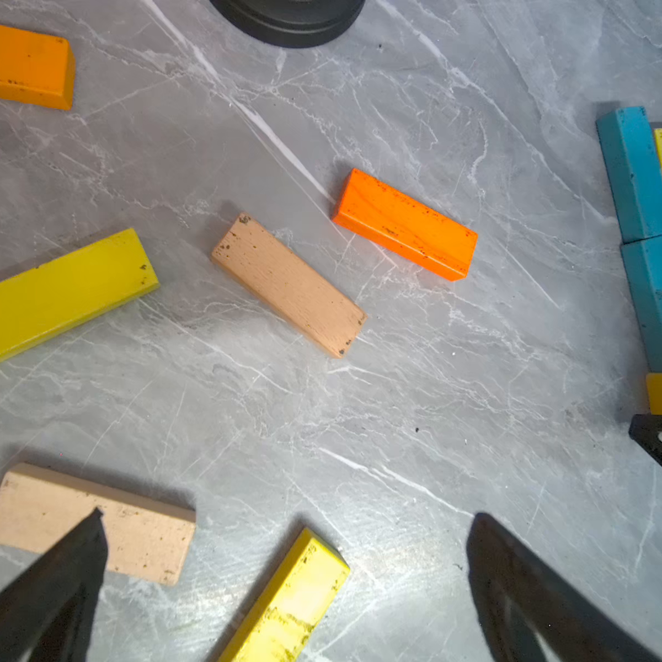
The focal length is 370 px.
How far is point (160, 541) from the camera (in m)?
0.178
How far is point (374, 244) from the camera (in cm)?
23.1
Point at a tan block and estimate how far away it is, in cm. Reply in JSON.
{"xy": [145, 533], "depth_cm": 17.7}
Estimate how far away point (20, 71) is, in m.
0.180
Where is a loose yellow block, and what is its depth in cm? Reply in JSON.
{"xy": [287, 595], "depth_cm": 18.9}
